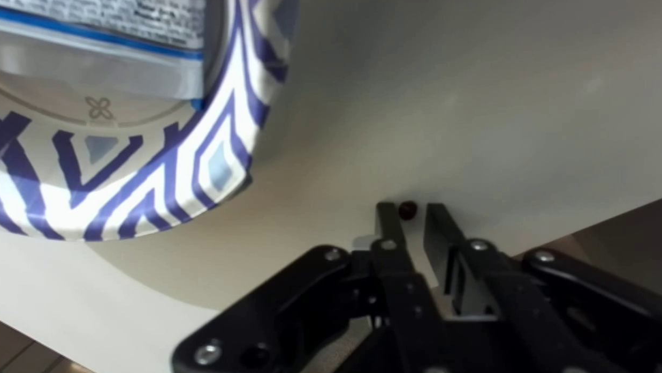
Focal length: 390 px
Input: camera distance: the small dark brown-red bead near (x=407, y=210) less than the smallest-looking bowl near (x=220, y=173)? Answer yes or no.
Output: No.
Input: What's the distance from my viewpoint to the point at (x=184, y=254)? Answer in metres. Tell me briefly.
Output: The point at (x=184, y=254) lies at roughly 0.189m from the camera.
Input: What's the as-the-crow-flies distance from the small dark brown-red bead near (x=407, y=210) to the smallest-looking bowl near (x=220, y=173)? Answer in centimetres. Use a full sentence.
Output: A straight line from the small dark brown-red bead near (x=407, y=210) to the smallest-looking bowl near (x=220, y=173) would be 8.5cm long.
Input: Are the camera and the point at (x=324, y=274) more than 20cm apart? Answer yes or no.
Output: No.
